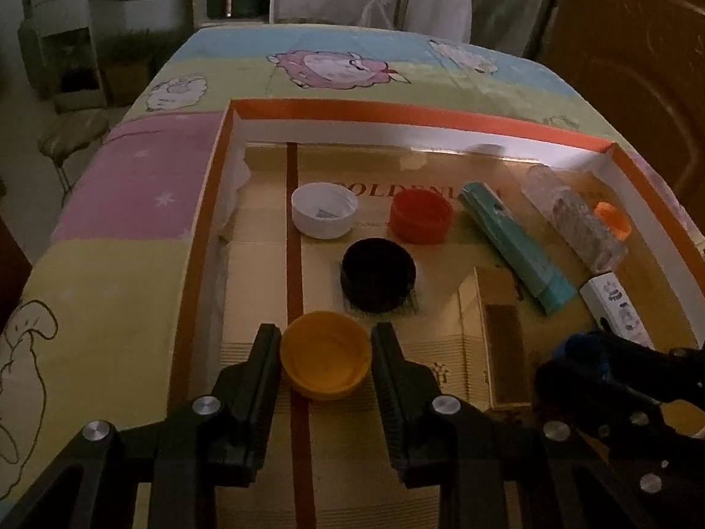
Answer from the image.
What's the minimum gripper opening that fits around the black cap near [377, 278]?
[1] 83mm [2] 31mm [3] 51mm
[2]
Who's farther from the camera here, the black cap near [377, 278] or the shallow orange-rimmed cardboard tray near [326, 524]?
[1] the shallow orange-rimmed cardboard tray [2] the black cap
[2]
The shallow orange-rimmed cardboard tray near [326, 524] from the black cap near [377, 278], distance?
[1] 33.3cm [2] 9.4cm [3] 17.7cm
[2]
